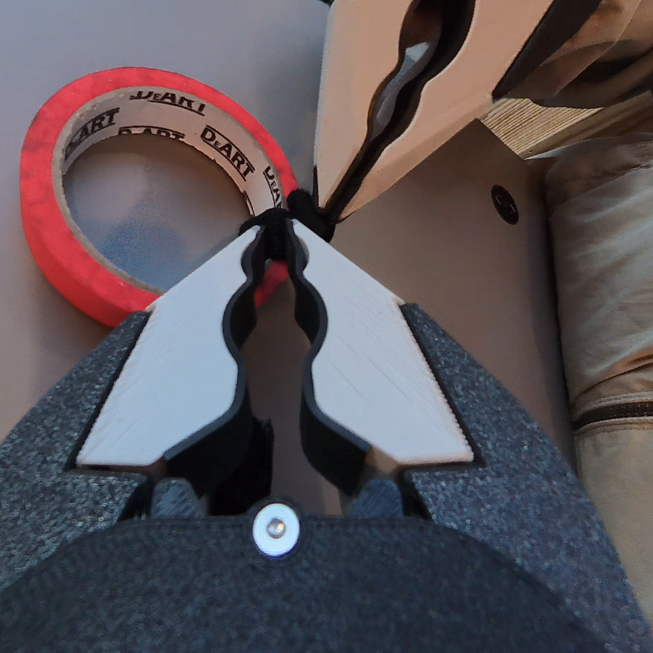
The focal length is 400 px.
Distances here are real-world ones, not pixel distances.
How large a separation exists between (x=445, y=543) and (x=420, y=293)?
0.628 ft

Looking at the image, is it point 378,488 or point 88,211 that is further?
point 88,211

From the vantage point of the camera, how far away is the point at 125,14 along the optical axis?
0.156 m

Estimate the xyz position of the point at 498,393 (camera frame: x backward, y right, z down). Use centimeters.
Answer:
(-8.2, 3.1, 1.1)

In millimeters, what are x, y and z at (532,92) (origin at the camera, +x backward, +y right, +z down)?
(-286, 147, -170)

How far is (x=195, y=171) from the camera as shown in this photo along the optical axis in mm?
163

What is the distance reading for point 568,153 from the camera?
362 millimetres

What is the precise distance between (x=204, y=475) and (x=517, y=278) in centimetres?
29.3

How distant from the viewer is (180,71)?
0.552ft

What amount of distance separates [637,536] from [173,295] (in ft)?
0.882

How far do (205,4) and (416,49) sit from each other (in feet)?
0.598

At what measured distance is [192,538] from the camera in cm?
5.3

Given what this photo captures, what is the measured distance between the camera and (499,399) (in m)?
0.080

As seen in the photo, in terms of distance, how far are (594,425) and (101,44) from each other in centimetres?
33.5

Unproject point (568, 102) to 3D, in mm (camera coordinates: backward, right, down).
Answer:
(-328, 196, -185)

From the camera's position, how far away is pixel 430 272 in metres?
0.249

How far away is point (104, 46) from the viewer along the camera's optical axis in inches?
5.80

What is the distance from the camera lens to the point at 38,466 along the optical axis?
61mm

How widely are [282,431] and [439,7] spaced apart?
176 mm
